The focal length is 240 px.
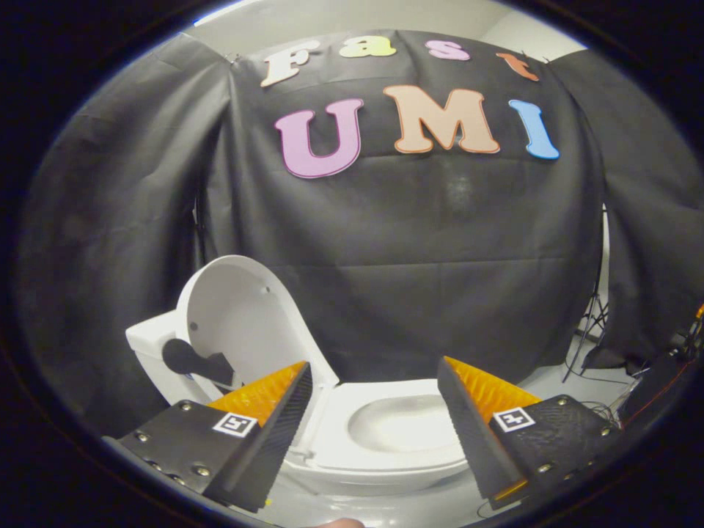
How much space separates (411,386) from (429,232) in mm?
496

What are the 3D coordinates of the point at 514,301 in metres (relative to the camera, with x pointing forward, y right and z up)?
(0.656, 0.534, -0.137)

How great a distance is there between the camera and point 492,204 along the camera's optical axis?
0.645 m

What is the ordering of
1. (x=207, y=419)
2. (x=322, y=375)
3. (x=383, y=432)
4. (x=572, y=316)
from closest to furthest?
(x=207, y=419)
(x=383, y=432)
(x=322, y=375)
(x=572, y=316)

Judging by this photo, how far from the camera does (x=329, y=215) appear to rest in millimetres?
731

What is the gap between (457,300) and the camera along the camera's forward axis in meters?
0.695

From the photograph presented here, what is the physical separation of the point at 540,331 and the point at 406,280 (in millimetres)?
574

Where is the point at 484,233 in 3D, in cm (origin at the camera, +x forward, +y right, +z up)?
(66.1, 40.7, 11.3)

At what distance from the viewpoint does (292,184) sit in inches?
29.00

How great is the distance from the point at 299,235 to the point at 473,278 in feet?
1.875

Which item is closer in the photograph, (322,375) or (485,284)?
(322,375)

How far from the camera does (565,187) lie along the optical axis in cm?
56.4

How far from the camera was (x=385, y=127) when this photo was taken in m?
0.641

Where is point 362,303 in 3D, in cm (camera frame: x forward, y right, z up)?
(75.3, 3.3, -14.5)

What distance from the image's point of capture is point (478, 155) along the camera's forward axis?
2.039 ft

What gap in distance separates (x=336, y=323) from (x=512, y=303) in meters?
0.602

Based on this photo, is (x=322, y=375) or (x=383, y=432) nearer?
(x=383, y=432)

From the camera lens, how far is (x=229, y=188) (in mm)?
736

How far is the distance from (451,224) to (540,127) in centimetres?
60.5

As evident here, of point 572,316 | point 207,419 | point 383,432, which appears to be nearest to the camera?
point 207,419

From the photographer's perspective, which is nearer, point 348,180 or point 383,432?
point 383,432

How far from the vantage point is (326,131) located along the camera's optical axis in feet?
2.244

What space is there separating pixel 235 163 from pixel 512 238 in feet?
3.297
